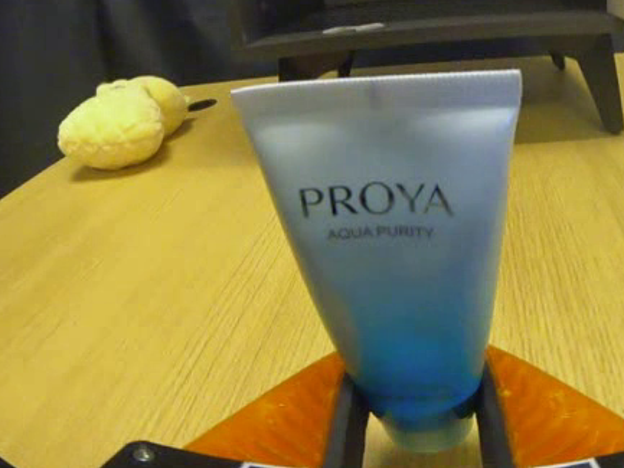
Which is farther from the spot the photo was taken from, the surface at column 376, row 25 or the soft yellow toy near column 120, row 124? the soft yellow toy near column 120, row 124
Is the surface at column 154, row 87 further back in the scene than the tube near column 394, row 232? yes
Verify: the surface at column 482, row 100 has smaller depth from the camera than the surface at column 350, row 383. yes
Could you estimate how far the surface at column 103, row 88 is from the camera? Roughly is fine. approximately 49 centimeters
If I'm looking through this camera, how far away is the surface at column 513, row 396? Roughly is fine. approximately 11 centimeters
